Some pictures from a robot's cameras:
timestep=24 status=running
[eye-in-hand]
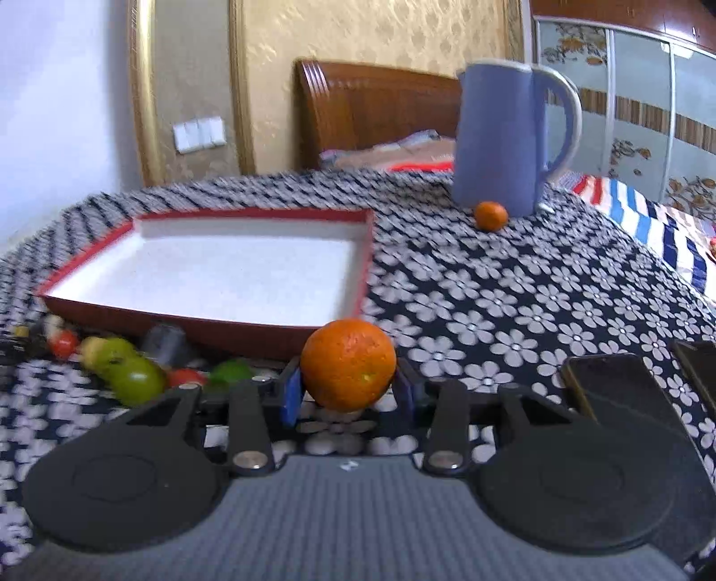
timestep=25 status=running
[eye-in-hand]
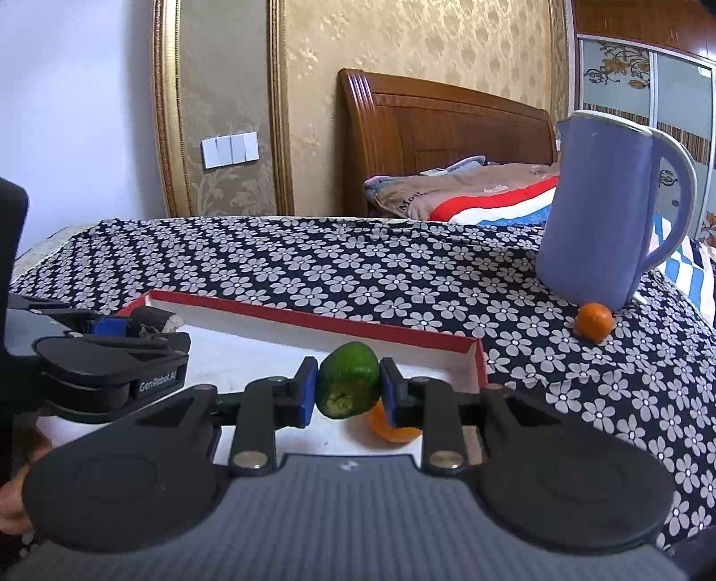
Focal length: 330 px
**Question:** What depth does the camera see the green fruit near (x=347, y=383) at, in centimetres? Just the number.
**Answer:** 12.3

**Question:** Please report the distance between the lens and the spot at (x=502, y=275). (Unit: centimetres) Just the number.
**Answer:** 40.1

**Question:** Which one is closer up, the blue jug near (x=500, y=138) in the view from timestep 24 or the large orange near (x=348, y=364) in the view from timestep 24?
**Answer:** large orange

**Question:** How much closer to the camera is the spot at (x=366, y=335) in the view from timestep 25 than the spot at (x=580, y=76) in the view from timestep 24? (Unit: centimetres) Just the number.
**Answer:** 192.4

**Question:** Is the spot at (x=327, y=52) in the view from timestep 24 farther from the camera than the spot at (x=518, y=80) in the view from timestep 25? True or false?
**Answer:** False

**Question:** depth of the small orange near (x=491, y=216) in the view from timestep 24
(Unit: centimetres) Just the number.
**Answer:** 38.5

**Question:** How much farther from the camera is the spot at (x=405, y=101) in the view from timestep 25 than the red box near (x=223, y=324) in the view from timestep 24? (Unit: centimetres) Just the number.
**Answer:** 97.6

